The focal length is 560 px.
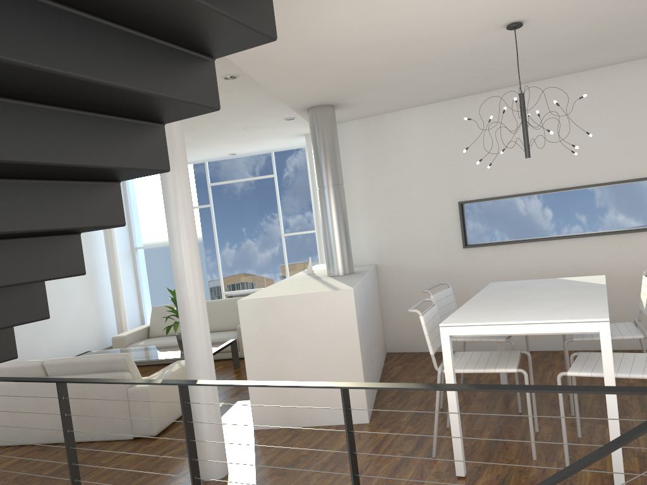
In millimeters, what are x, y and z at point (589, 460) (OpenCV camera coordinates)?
(672, 513, 1412)

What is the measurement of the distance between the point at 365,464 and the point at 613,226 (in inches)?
114

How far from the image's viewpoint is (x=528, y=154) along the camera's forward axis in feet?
9.96

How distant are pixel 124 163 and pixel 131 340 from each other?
4.80 m

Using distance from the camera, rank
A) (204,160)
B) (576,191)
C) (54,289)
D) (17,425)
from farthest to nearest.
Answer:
1. (204,160)
2. (54,289)
3. (576,191)
4. (17,425)

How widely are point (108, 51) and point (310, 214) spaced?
21.4 ft

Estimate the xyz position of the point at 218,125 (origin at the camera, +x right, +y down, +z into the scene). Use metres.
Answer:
(-1.07, -1.34, 5.73)

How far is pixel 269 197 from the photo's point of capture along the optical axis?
805 cm

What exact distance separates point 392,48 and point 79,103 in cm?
208

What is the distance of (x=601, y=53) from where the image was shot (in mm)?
3874

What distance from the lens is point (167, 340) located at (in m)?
6.09

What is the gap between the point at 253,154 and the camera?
7.96 metres

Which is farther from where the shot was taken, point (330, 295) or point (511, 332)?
point (330, 295)

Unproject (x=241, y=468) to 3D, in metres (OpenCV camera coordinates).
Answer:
(-0.44, 1.14, 3.02)

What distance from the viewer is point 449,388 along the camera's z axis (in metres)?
1.67

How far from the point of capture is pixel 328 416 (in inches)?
138

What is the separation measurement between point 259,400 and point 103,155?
2256mm

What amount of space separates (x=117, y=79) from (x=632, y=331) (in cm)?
298

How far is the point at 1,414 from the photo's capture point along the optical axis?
152 inches

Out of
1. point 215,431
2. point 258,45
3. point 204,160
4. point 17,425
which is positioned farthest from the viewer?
point 204,160

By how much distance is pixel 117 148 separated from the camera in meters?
1.76

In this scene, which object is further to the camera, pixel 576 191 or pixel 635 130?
pixel 576 191

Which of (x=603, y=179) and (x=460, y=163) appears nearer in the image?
(x=603, y=179)
